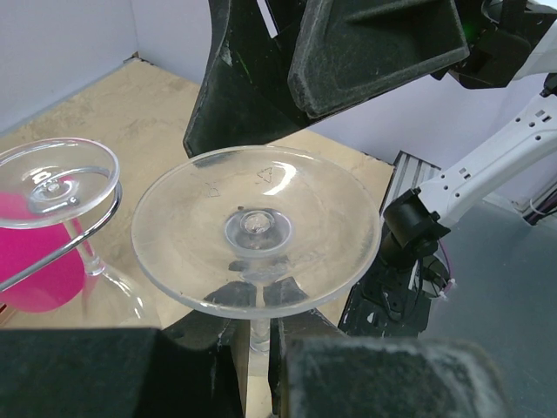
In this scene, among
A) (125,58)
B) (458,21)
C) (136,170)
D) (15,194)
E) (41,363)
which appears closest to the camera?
(41,363)

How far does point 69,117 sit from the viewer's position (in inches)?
27.34

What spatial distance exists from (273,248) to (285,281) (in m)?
0.014

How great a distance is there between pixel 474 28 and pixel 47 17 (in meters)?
0.766

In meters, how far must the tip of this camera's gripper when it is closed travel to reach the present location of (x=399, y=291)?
0.465

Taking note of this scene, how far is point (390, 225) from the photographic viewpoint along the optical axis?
52.1cm

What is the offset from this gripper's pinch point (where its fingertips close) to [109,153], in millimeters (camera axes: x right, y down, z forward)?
(-90, -58, 42)

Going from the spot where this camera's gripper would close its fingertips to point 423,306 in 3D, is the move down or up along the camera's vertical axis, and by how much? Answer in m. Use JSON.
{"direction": "down", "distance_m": 0.128}

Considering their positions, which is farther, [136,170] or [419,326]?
[136,170]

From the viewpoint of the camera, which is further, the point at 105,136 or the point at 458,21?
the point at 105,136

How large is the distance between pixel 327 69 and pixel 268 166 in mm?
40

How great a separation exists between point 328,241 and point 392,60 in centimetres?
6.3

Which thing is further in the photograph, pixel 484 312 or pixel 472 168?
pixel 484 312

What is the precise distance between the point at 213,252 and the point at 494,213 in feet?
2.571

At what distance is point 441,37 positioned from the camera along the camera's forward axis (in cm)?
12.1

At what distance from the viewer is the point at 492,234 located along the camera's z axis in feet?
2.226

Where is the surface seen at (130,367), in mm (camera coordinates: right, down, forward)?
(-14, 14, 30)

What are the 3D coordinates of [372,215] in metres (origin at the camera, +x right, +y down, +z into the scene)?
(0.026, 0.001, 0.097)

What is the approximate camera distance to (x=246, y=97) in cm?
15.0

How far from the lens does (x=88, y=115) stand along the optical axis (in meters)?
0.707

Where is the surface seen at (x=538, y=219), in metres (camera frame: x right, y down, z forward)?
(0.541, 0.017, 0.709)

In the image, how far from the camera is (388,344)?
3.2 cm

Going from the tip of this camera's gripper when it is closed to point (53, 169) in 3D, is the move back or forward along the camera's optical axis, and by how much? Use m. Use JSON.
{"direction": "forward", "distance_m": 0.035}

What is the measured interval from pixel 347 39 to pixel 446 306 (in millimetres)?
568

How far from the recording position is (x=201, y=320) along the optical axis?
0.084 metres

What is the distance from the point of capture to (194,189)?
10.8 cm

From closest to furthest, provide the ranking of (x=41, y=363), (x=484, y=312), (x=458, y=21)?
(x=41, y=363)
(x=458, y=21)
(x=484, y=312)
